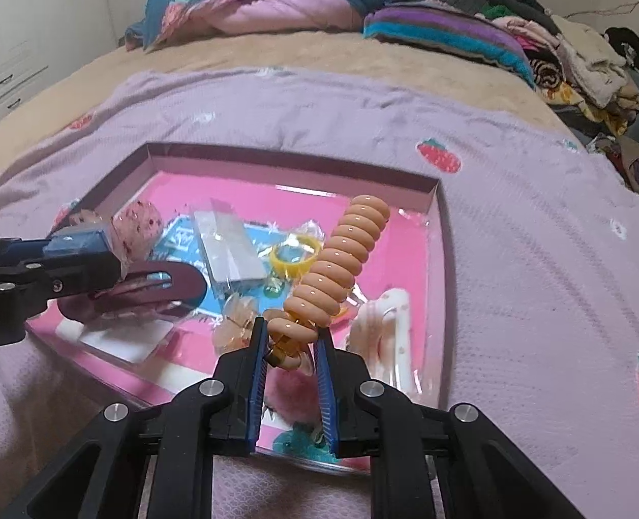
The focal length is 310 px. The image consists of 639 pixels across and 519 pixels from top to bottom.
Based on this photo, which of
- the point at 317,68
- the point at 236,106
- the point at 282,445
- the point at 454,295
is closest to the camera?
the point at 282,445

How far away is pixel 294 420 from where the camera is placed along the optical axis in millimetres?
153

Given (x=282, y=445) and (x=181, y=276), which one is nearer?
(x=282, y=445)

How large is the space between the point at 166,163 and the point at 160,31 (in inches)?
43.32

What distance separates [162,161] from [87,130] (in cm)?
25.2

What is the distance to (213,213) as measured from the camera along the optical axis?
0.230 meters

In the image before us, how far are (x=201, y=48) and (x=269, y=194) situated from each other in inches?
36.14

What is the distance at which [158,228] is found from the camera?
21.1cm

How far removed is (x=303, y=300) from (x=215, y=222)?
137mm

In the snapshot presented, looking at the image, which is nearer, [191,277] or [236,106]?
[191,277]

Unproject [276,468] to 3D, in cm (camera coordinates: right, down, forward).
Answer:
(-2.0, 11.0, 13.6)

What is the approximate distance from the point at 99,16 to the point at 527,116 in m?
2.988

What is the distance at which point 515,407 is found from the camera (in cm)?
15.2

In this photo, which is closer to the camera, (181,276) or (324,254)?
(324,254)

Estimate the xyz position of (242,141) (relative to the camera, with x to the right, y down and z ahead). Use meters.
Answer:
(-0.088, -0.137, 0.337)

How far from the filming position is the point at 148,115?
393 millimetres

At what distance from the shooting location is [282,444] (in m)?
0.145

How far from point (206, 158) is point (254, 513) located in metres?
0.297

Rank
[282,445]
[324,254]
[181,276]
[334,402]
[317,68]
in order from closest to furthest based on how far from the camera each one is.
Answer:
[334,402] → [324,254] → [282,445] → [181,276] → [317,68]

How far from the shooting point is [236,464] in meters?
0.136

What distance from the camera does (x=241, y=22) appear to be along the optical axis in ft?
2.924

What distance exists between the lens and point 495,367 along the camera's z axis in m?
0.171

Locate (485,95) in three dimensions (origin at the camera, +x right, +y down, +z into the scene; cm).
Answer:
(37.7, -35.4, 55.0)
